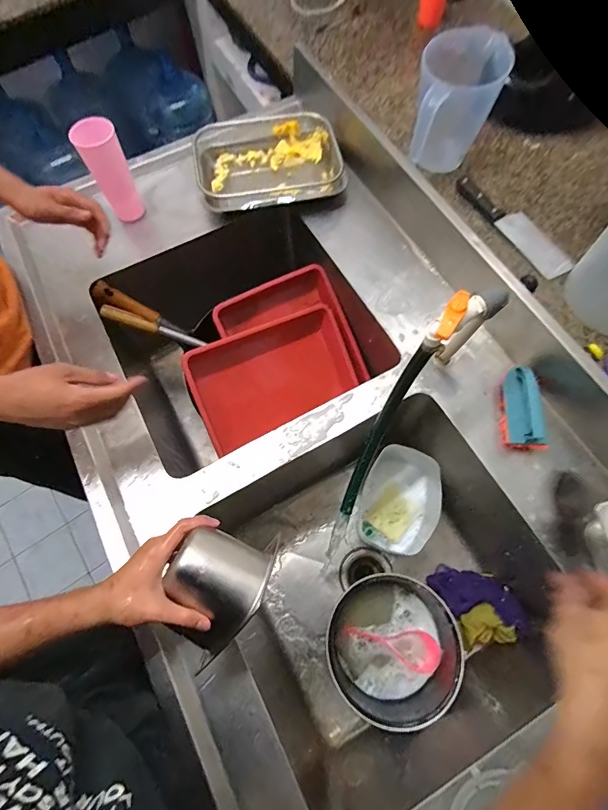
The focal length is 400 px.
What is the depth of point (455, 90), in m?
0.686
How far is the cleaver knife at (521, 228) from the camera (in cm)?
76.3
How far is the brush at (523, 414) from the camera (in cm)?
64.4
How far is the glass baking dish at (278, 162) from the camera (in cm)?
83.5
